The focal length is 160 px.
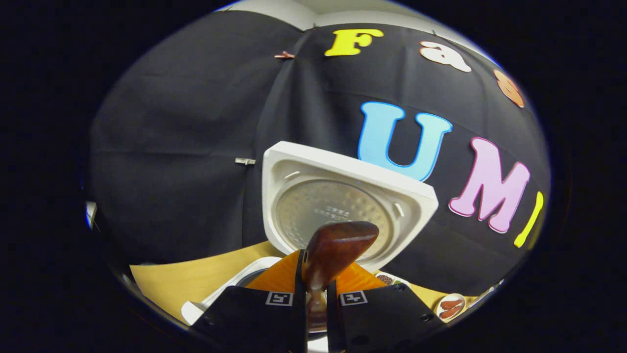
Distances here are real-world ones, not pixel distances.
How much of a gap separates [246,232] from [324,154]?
95.4cm

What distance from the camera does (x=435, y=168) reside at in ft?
1.311

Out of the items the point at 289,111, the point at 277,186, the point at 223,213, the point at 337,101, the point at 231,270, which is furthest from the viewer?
the point at 223,213

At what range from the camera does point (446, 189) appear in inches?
15.03

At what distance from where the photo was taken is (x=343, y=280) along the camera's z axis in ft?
0.270

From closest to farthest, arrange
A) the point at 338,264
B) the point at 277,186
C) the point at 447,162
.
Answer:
the point at 338,264 → the point at 277,186 → the point at 447,162

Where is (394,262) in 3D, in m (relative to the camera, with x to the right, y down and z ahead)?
(0.325, 0.379, 0.494)

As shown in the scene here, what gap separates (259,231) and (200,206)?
43.1cm

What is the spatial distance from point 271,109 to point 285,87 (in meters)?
0.151

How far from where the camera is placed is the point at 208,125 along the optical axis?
27.32 inches

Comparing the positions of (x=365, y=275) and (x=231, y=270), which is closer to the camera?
(x=365, y=275)

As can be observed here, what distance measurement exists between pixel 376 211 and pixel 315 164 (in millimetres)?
106

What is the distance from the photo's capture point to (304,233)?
0.255 metres

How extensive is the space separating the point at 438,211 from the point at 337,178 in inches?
18.27

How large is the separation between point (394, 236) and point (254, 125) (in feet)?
2.637

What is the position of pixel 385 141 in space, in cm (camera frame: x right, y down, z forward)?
(24.8, -15.2, 49.3)

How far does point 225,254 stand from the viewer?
14.33 inches

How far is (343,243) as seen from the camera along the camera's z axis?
66mm

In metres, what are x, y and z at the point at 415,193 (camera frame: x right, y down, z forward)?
(0.115, 0.018, 0.153)

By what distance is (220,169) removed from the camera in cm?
82.5

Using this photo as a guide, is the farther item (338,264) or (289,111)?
(289,111)

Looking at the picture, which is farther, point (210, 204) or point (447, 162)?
point (210, 204)

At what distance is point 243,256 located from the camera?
385mm
